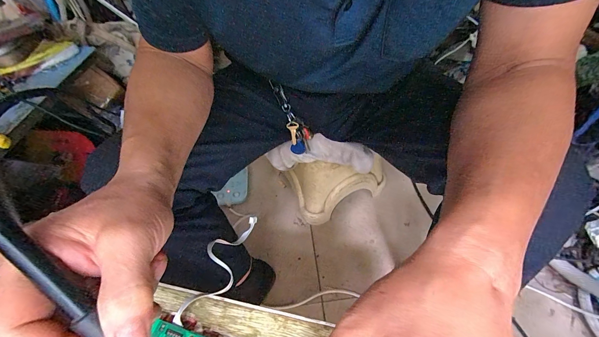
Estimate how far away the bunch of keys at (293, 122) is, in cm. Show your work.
Edge pixels: (279, 84), (301, 154)
Physical span ≈ 14.4 cm
Span in the image = √((301 - 279)² + (154 - 84)²) = 73 px
Focal length ≈ 270 px
Depth = focal length × physical span / span in the image = 270 × 14.4 / 73 = 53.3 cm
